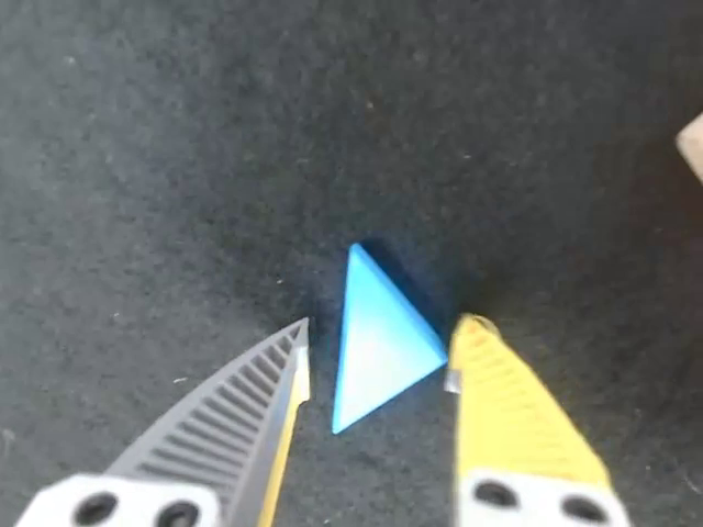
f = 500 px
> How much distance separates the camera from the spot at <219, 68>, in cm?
9.5 cm
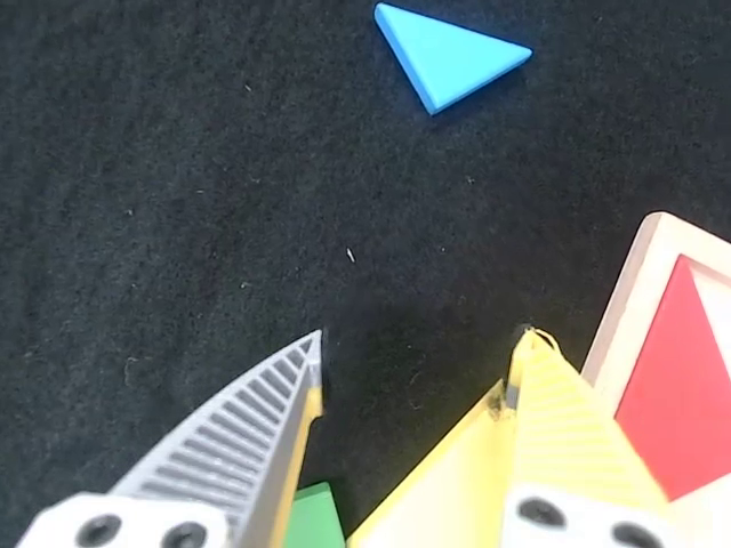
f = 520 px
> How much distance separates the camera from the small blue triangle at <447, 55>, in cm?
14.7 cm
